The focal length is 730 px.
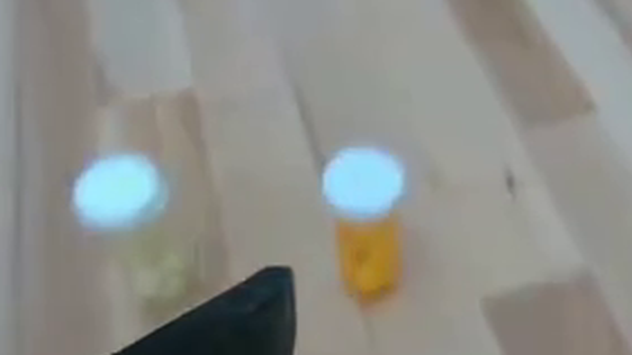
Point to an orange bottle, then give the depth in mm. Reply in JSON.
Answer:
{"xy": [363, 221], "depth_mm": 236}

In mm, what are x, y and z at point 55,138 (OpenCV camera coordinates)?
(-113, -18, 344)

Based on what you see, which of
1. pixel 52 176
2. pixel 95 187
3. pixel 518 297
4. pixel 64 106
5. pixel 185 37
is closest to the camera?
pixel 95 187

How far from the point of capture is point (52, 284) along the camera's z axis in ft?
0.971

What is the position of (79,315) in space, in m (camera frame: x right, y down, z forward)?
(-0.086, 0.051, 0.286)

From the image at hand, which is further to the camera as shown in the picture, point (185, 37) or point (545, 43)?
point (185, 37)

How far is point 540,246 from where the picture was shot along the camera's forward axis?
28.3 cm

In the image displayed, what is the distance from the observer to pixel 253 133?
335mm

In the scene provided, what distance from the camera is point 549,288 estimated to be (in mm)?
271

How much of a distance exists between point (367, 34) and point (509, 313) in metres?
0.169

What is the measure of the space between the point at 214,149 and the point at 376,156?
0.111 metres

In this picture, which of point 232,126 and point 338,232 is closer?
point 338,232

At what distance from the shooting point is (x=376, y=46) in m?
0.365

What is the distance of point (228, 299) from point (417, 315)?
18.6 centimetres

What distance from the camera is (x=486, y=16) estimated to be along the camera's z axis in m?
0.373

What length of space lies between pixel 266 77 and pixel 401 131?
7.3 cm

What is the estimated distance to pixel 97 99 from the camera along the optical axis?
0.357 metres

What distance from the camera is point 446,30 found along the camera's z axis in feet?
1.207
